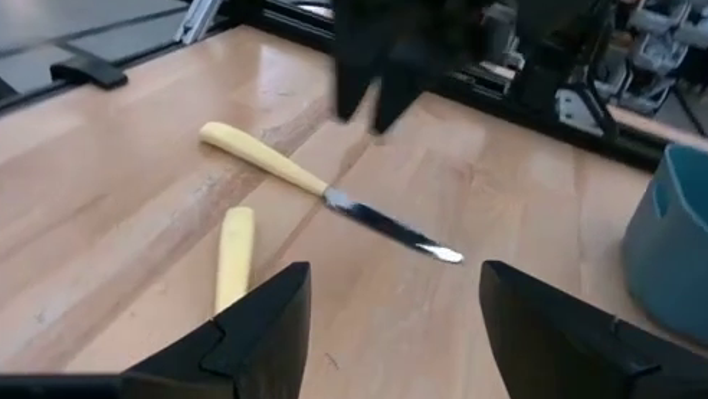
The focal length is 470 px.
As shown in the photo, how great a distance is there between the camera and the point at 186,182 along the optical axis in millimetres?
314

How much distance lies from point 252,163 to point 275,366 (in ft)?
0.930

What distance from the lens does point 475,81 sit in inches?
20.96

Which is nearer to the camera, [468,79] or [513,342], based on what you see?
[513,342]

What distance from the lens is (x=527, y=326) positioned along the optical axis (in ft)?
0.273

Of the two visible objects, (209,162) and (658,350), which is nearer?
(658,350)

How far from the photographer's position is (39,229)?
0.253m

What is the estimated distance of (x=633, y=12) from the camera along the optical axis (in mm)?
1715

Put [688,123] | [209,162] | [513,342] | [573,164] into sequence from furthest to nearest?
[688,123] → [573,164] → [209,162] → [513,342]

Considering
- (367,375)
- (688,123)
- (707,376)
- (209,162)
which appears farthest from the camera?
(688,123)

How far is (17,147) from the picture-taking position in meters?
0.300

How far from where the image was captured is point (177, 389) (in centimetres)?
4.3

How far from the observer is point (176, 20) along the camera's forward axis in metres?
0.525

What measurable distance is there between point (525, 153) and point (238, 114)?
0.281 meters

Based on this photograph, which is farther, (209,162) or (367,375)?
(209,162)

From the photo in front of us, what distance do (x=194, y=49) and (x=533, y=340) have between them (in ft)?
1.587

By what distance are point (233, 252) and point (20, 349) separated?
108mm

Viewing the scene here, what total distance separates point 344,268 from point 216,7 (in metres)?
0.375

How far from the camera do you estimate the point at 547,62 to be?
19.22 inches

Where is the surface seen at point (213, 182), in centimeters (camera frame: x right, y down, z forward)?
(-9.7, -1.2, 32.1)

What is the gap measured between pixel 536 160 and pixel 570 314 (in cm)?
41.4

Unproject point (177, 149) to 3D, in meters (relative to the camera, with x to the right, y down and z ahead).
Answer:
(-0.130, -0.037, 0.341)

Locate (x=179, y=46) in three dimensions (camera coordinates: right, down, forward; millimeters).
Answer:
(-182, -159, 481)
